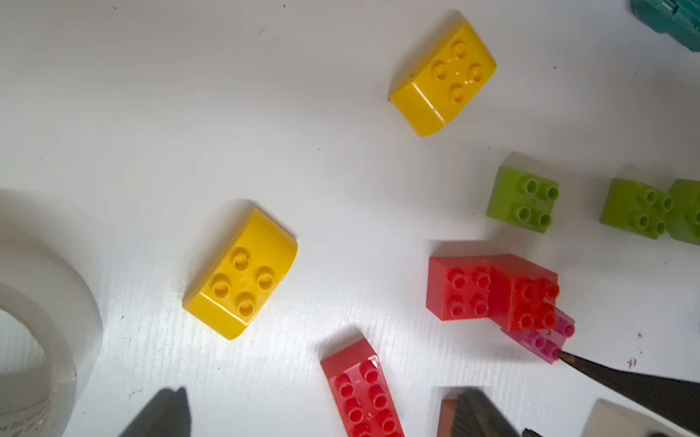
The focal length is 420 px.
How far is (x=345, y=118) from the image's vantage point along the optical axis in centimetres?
23.8

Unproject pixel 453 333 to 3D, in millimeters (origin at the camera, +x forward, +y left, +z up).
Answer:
(290, -66, -69)

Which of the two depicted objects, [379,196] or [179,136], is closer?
[179,136]

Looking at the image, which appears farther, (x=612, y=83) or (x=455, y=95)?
(x=612, y=83)

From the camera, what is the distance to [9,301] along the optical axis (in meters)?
0.16

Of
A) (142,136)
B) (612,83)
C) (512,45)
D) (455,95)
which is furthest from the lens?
(612,83)

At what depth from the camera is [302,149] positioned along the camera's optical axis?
0.23m

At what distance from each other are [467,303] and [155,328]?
0.18 metres

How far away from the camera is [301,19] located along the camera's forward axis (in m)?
0.22

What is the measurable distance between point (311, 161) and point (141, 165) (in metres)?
0.09

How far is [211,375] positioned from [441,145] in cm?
18.4

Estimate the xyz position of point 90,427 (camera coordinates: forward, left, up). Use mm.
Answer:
(227, 138, -103)

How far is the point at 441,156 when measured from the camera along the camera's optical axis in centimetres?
26.2

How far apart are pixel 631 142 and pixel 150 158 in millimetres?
316

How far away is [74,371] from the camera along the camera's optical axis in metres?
0.18

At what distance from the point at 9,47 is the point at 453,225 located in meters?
0.26

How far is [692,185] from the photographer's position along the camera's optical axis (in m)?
0.32

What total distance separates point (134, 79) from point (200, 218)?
0.07 meters

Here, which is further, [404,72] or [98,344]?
[404,72]

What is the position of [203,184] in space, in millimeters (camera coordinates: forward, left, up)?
(221, 79, 17)

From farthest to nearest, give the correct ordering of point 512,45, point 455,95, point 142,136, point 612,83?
point 612,83
point 512,45
point 455,95
point 142,136

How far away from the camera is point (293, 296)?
0.818ft

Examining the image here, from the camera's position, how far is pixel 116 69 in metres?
0.20
